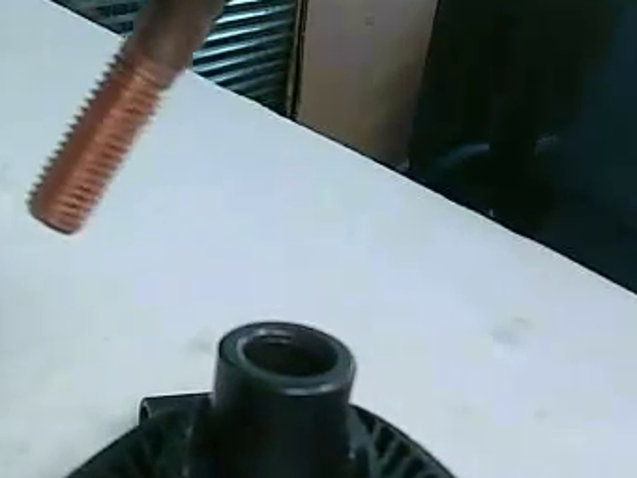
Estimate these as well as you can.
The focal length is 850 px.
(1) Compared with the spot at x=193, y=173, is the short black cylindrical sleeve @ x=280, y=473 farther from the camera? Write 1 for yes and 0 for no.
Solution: 0
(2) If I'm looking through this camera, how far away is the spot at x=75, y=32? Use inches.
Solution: Its depth is about 23.6 inches.
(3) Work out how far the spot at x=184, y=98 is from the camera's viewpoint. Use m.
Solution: The depth is 0.542 meters.
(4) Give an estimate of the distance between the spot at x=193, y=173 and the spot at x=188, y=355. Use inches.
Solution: Roughly 6.1 inches in a straight line.
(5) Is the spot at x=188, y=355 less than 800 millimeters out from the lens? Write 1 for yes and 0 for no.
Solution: 1
